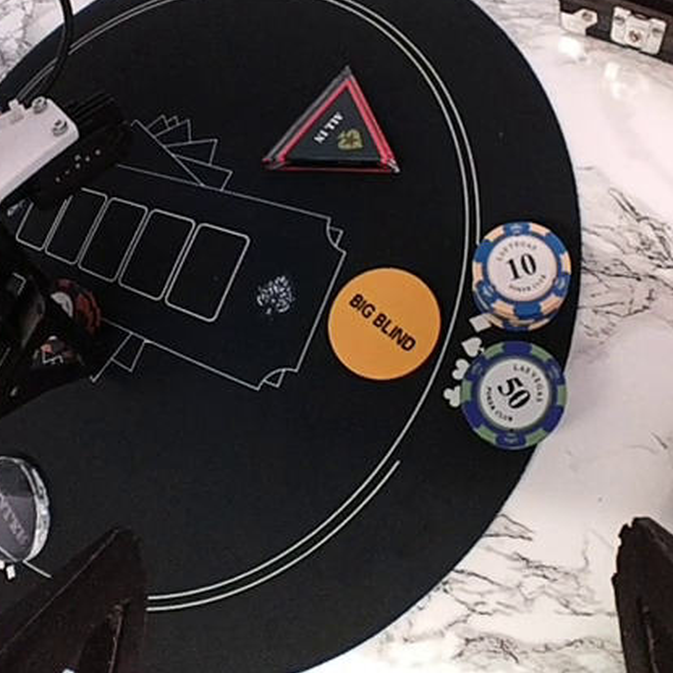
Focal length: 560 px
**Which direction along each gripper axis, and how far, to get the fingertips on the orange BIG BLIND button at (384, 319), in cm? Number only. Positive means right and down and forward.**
0.3, 3.0, 14.6

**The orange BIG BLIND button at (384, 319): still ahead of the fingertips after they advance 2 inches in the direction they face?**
yes

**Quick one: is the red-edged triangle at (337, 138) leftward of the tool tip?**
yes

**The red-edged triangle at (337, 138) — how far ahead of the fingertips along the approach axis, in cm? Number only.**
21.4

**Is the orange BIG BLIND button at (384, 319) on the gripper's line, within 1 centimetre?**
no

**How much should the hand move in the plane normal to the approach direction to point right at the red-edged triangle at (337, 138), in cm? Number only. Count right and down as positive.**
-2.0, -3.4

